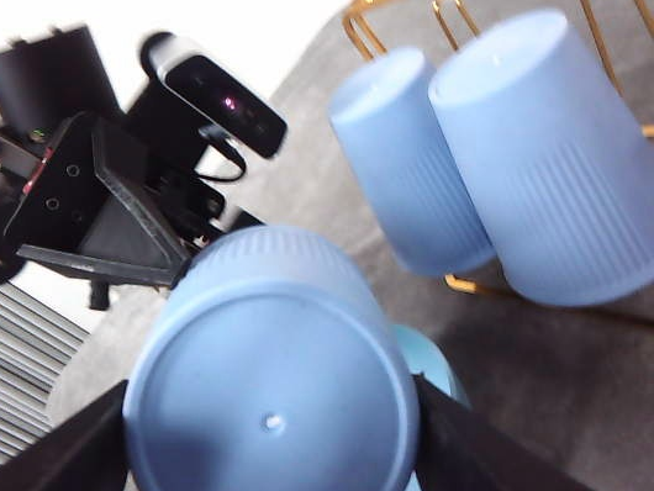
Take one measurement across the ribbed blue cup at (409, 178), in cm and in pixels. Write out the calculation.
True size ≈ 12.2 cm
Edge pixels: (371, 62), (441, 274)
Size in pixels = sqrt((441 - 371)^2 + (274 - 62)^2) = 223 px
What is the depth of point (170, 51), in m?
0.234
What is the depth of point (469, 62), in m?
0.231
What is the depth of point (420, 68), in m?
0.263
